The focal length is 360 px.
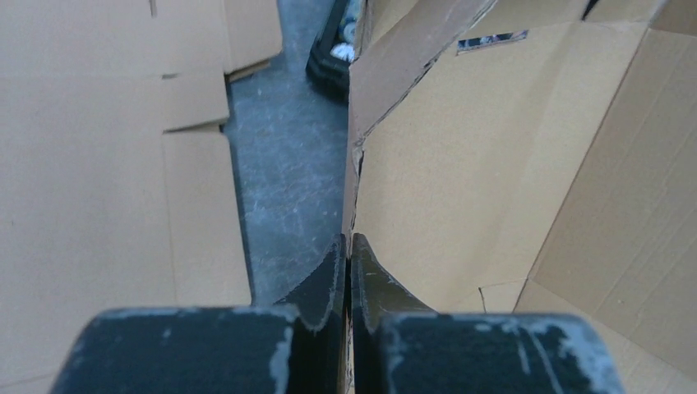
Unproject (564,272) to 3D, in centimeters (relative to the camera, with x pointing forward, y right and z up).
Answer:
(35.0, 20.9, -7.4)

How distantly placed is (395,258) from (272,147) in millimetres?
187

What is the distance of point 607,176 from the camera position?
292 mm

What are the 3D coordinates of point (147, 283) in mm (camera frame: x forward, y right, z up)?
(279, -164, -68)

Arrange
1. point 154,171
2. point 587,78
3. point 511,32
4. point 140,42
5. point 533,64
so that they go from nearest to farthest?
point 511,32 → point 533,64 → point 587,78 → point 154,171 → point 140,42

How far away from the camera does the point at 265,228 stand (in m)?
0.336

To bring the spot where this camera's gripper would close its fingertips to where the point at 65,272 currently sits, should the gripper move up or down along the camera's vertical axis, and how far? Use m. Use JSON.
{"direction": "down", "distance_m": 0.038}

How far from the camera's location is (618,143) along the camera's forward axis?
27.6cm

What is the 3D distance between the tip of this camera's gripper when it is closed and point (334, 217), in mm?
211

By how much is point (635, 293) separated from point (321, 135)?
0.332 metres

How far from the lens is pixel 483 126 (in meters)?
0.243

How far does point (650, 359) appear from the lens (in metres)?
0.315

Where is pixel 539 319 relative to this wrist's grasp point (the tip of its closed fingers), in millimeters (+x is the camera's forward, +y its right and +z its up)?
(-116, 19, 7)

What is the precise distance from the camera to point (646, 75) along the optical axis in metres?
0.248

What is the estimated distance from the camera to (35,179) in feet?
0.912

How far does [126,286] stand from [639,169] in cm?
41.0

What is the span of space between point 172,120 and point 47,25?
132mm

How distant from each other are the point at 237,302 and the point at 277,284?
0.146 ft

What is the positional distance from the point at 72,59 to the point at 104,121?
0.064 meters

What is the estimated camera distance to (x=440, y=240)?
0.274 m

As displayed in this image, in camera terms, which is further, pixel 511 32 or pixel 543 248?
pixel 543 248

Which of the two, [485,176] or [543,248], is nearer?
[485,176]

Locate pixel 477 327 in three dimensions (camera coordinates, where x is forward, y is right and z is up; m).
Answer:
(0.033, 0.011, -0.012)

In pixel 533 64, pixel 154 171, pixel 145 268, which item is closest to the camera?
pixel 533 64

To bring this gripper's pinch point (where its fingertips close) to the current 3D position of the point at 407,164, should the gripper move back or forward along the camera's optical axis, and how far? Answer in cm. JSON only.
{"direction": "forward", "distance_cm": 7.0}

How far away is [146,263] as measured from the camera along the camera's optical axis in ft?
0.929

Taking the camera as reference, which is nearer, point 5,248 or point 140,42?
point 5,248
